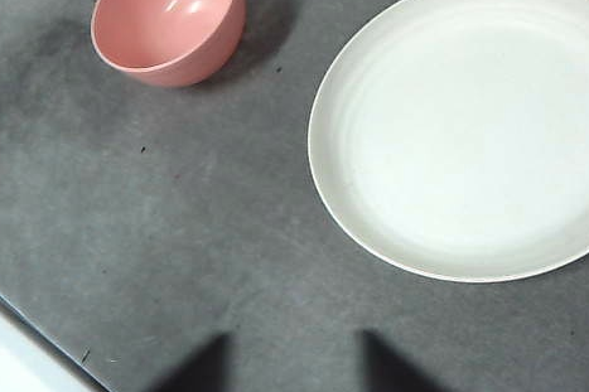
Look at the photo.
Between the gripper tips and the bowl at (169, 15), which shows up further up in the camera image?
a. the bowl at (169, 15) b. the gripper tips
a
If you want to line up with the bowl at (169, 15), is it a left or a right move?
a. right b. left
b
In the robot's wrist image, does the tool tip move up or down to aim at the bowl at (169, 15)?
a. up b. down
a
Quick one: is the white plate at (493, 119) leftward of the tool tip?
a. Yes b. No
b
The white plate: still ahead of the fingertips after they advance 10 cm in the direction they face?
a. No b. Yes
b
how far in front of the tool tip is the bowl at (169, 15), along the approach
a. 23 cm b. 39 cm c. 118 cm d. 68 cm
b
